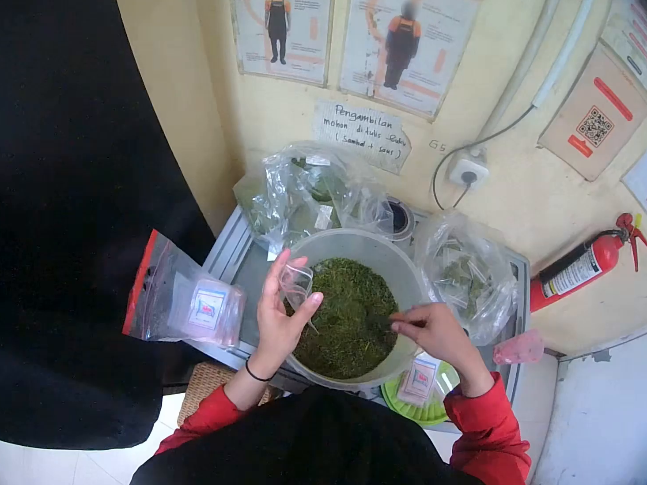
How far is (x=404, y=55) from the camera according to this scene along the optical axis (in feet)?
1.33

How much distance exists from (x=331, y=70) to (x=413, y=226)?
0.38 metres

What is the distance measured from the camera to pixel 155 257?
42.7 cm

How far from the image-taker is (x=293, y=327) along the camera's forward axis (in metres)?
0.29

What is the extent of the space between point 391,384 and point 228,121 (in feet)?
2.65

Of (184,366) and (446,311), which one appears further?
(184,366)

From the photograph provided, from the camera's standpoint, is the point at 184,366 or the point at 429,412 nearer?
the point at 429,412

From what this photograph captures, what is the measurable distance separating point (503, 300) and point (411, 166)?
38.3cm

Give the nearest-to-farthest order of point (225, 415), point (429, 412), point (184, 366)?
1. point (225, 415)
2. point (429, 412)
3. point (184, 366)

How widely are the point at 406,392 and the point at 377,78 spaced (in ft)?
2.13

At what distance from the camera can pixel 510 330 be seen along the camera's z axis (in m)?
0.64

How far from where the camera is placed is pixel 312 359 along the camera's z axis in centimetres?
43.3

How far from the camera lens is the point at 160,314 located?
413 millimetres

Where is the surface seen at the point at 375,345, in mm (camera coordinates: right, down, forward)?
(93, 181, 455)

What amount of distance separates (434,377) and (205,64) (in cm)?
91.5

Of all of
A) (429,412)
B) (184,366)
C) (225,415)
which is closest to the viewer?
(225,415)

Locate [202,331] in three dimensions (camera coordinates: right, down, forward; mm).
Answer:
(-233, 174, 474)

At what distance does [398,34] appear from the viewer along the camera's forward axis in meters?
0.37

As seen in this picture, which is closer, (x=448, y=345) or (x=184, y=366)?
(x=448, y=345)

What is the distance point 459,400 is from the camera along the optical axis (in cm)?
30.0

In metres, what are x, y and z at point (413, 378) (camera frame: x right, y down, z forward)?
(0.198, 0.288, 0.511)

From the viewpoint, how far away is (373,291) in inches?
19.91

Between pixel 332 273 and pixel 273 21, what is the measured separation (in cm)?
52.2
